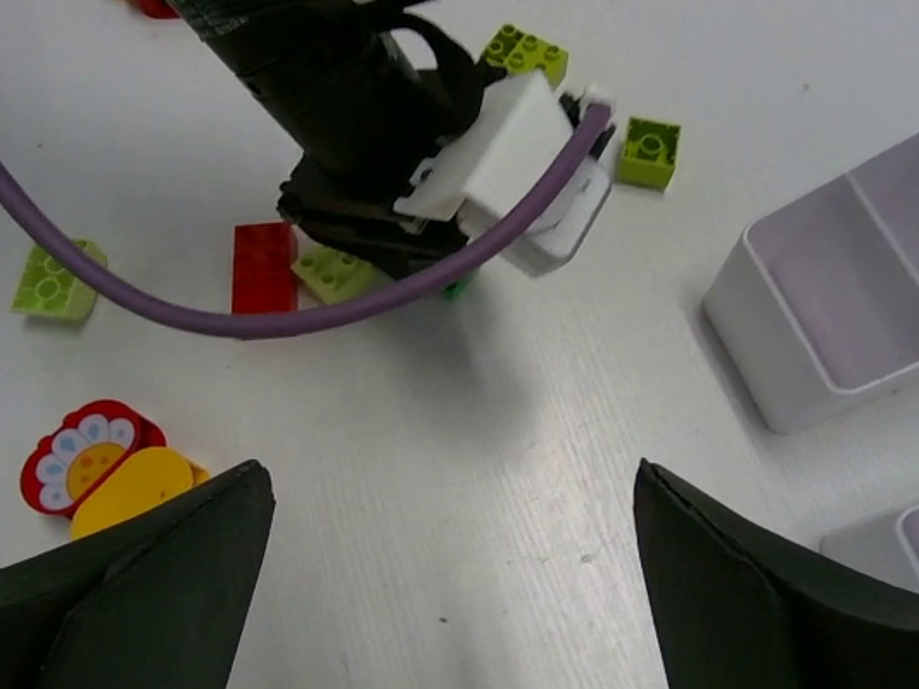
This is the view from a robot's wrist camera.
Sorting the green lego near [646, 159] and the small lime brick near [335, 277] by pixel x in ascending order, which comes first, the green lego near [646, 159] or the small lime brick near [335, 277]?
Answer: The small lime brick
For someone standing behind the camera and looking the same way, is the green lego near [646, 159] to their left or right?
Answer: Right
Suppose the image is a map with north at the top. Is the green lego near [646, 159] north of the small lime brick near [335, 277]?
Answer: Yes
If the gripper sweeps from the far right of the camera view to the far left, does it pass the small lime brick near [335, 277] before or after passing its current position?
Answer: After
